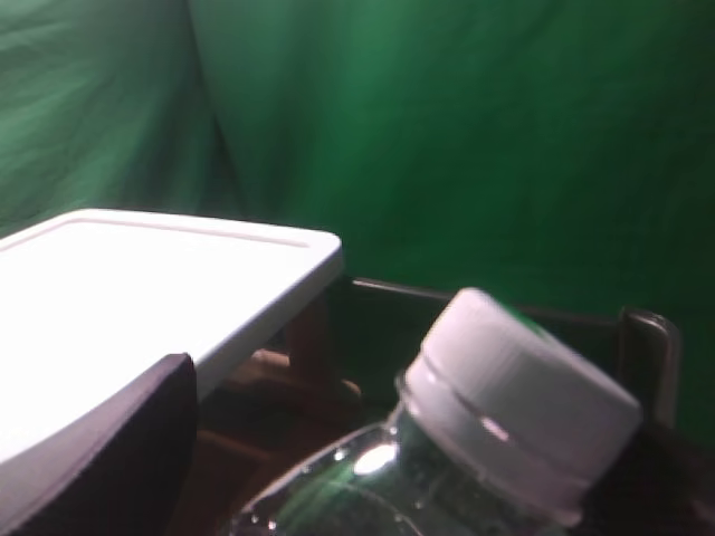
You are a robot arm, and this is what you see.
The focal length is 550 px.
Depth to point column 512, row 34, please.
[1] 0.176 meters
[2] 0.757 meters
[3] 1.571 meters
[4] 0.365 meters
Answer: 4
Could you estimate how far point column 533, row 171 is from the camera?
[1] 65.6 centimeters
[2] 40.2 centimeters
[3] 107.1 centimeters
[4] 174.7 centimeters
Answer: 2
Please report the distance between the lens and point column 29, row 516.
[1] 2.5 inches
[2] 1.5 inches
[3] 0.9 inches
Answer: 1
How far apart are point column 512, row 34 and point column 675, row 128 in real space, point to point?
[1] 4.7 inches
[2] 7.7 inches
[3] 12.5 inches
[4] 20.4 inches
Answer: 1
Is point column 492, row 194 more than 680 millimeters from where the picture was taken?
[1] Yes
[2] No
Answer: 2
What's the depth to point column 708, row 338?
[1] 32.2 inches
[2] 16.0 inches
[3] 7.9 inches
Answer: 2
